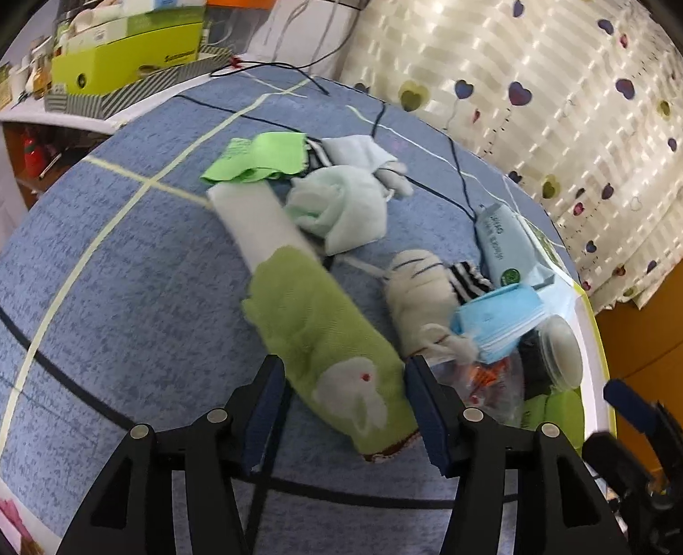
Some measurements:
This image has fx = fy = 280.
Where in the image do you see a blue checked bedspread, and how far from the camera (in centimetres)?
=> (x=119, y=268), 14 cm
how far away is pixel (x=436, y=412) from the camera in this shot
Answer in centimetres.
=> 8 cm
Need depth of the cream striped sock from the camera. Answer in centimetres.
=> 17 cm
